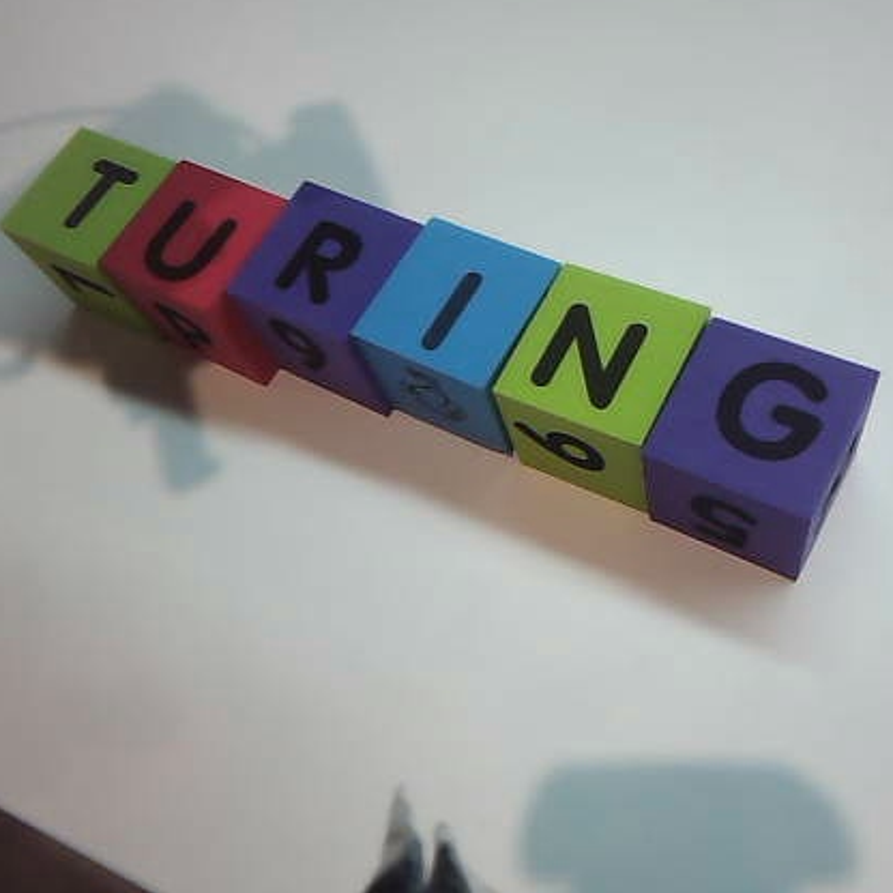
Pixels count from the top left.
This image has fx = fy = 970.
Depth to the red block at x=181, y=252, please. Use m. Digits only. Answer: 0.339
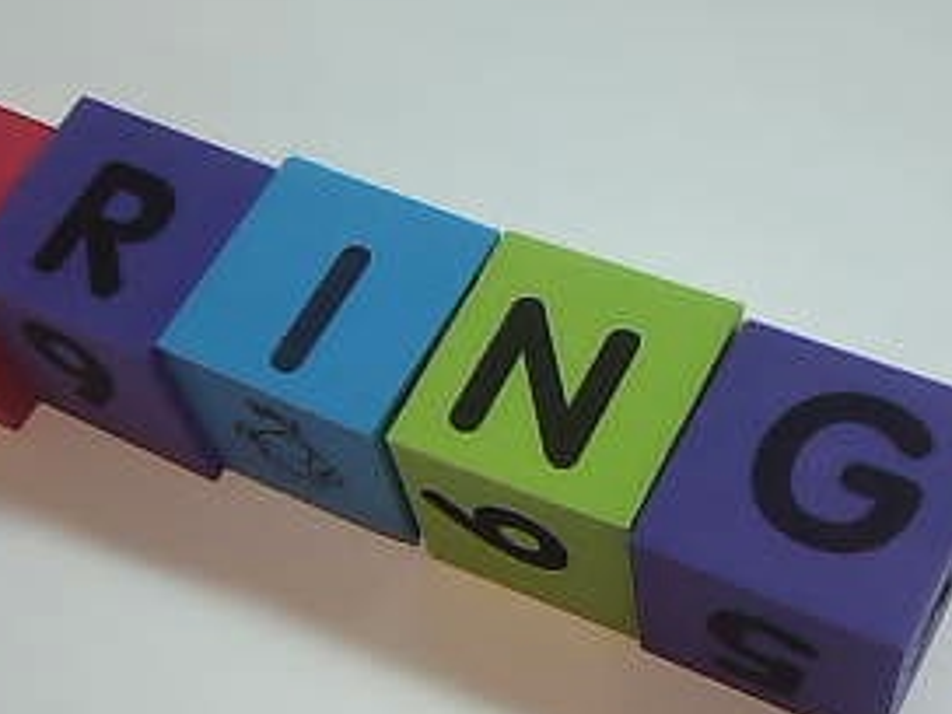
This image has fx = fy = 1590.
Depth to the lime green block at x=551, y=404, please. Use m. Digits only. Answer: 0.291
